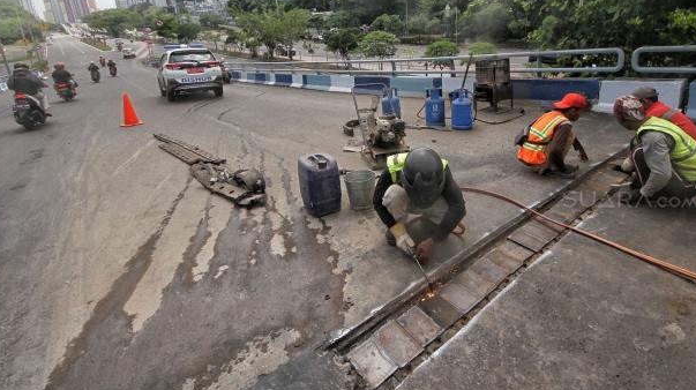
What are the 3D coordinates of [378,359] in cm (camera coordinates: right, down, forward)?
(19, 107, 258)

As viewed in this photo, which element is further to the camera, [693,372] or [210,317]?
[210,317]

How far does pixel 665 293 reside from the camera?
9.48 feet

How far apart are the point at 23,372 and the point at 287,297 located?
1839 mm

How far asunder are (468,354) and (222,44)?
248 feet

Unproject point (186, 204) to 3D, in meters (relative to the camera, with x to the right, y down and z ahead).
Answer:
(-2.15, 0.13, 5.28)

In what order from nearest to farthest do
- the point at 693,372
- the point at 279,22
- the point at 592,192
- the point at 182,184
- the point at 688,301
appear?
the point at 693,372 < the point at 688,301 < the point at 592,192 < the point at 182,184 < the point at 279,22

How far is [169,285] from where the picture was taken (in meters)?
3.53

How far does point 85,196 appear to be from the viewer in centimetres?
581

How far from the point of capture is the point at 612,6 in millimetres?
7788

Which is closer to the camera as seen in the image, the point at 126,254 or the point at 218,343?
the point at 218,343

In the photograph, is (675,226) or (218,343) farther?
(675,226)

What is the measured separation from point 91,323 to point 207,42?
77103 millimetres

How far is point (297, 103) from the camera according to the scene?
1238cm

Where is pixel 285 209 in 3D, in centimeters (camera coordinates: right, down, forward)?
(-77, 18, 491)

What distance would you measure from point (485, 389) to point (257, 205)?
3.52m

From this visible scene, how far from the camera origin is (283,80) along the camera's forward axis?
1765cm

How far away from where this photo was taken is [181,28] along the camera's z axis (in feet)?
209

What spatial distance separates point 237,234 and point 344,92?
10087 millimetres

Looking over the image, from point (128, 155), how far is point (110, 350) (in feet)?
19.3

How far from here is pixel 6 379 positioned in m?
2.65

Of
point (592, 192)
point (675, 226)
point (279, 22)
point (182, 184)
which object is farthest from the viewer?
point (279, 22)

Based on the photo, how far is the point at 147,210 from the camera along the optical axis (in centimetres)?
519
